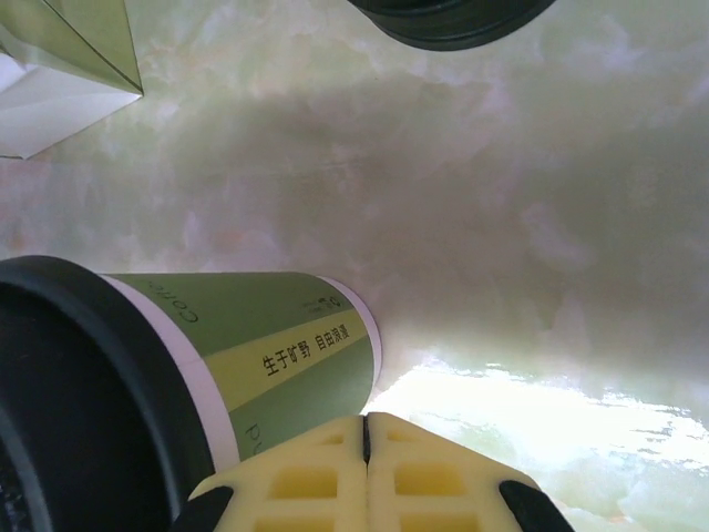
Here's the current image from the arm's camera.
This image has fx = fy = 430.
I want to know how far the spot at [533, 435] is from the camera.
15.0 centimetres
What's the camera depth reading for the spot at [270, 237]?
18.9 centimetres
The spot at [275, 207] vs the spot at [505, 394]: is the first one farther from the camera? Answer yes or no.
yes
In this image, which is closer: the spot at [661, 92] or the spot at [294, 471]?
the spot at [294, 471]
